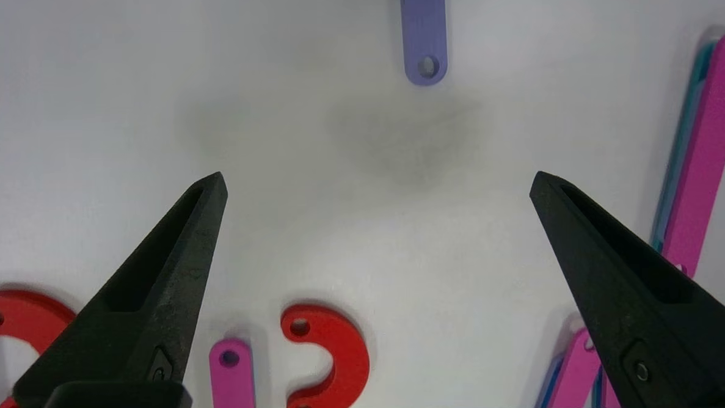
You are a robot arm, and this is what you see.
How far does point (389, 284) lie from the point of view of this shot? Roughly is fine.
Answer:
~20 centimetres
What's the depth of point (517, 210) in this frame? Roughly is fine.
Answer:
~20 centimetres
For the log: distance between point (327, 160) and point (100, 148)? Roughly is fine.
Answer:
~10 centimetres
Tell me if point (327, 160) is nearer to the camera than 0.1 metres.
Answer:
no
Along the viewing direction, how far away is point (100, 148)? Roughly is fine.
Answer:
~17 centimetres
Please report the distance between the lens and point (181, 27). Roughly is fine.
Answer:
~16 centimetres
